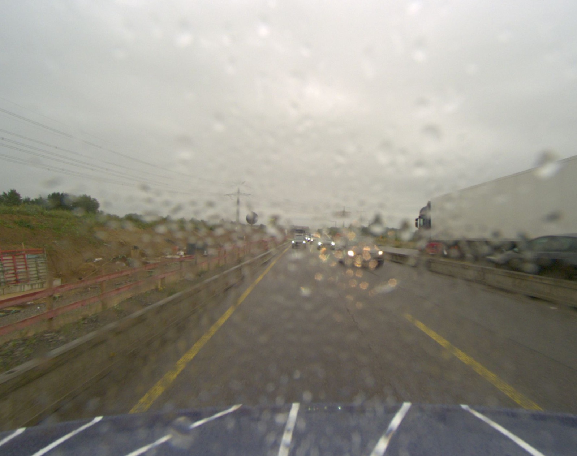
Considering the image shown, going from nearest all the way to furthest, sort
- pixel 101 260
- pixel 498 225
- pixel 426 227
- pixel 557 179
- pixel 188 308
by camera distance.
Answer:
pixel 188 308
pixel 557 179
pixel 498 225
pixel 426 227
pixel 101 260

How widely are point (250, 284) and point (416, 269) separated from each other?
752 cm

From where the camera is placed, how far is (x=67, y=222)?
49445 mm

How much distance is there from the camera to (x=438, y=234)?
21.8 m

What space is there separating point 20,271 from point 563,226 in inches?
1679

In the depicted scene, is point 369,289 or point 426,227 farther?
point 426,227

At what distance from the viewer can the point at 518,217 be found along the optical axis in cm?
1352

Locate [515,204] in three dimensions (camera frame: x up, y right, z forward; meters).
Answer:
(0.98, 9.67, 13.75)

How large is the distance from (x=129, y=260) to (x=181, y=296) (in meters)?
43.1

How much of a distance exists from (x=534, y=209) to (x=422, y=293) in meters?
7.46

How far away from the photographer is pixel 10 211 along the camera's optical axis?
43.6 metres

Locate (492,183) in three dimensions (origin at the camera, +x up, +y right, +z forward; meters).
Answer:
(2.10, 9.75, 15.51)

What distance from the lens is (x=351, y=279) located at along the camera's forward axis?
38.6ft

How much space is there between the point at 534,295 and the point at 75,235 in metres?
54.0

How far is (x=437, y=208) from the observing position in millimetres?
21974

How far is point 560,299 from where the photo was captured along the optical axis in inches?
256

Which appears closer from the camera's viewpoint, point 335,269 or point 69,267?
point 335,269

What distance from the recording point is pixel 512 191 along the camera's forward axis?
1392cm

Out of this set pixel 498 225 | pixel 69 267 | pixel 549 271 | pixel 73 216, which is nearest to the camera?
pixel 549 271

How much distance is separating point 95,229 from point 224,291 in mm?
52680

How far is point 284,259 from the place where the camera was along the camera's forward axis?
72.8 feet

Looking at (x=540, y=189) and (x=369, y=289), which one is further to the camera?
(x=540, y=189)

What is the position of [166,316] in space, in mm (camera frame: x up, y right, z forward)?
(-1463, -1996, 5420)
